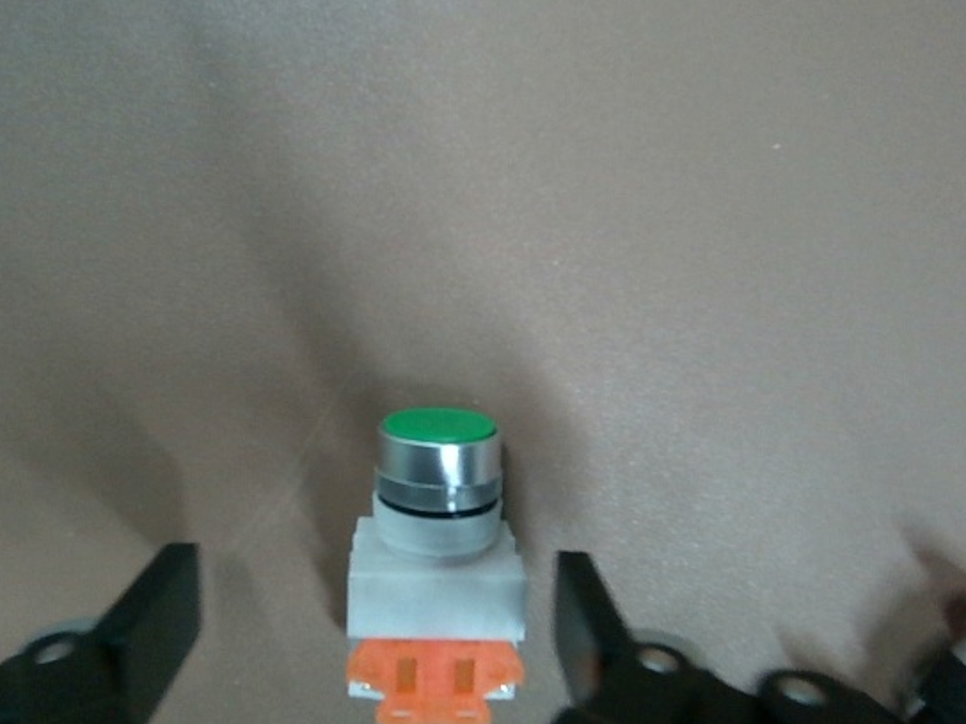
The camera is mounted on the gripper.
- To point the jaws dead-on at the white-grey button located at <437, 550>, how much should they move horizontally and vertically in the gripper's frame? In centimetres, please. Return JSON. Use signs: + is right and down.
- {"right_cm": 1.4, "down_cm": -2.5}
